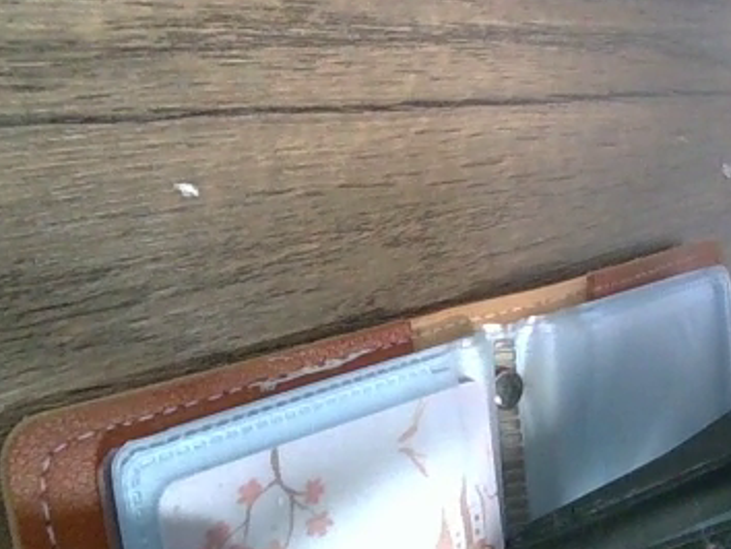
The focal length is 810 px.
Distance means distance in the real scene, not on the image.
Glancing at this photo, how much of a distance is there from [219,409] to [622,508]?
0.070 m

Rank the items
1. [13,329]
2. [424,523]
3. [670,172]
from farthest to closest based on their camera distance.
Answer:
[670,172] → [424,523] → [13,329]

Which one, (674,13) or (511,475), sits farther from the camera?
(674,13)

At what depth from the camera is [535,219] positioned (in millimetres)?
148

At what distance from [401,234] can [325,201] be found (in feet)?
0.049

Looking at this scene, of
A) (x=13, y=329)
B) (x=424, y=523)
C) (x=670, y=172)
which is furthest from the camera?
(x=670, y=172)

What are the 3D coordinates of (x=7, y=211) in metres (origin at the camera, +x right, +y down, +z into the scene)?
(-0.037, -0.006, 0.090)

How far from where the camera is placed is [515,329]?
0.136m

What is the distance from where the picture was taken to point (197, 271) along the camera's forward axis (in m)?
0.104

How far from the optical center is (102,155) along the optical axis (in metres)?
0.097

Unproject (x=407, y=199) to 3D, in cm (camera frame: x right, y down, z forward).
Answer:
(0.7, -1.2, 12.7)

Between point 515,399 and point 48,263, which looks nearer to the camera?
point 48,263

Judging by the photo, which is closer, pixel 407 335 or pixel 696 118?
pixel 407 335

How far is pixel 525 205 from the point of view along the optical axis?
14.6cm

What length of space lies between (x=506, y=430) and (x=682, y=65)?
106mm

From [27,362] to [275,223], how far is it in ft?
0.116

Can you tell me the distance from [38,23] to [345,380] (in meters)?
0.056

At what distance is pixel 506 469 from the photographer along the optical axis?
13.3cm

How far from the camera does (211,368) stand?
105 millimetres

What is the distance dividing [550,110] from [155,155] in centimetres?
8.0

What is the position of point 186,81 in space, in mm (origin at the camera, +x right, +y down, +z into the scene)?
(-21, -23, 104)

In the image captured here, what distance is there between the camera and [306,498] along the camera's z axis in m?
0.107

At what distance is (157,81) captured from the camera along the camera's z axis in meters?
0.101
